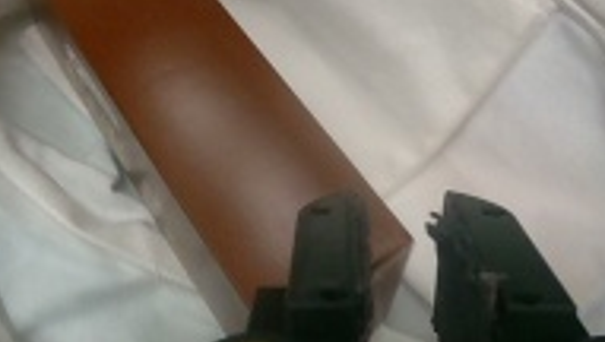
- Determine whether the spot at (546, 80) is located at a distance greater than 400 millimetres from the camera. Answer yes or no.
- no
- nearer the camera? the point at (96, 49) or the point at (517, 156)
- The point at (96, 49), it seems.
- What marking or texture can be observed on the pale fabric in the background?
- The pale fabric has creases and folds across its surface.
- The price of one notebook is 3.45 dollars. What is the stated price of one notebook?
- The stated price of one notebook is 3.45 dollars.
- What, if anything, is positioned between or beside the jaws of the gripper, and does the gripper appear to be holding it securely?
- The gripper does not appear to be holding anything securely, although one of its jaws overlaps the end of the brown object in view.
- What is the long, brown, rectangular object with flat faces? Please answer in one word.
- Box
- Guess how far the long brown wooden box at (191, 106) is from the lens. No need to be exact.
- Its depth is about 209 millimetres.
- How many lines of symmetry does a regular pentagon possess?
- Five lines of symmetry
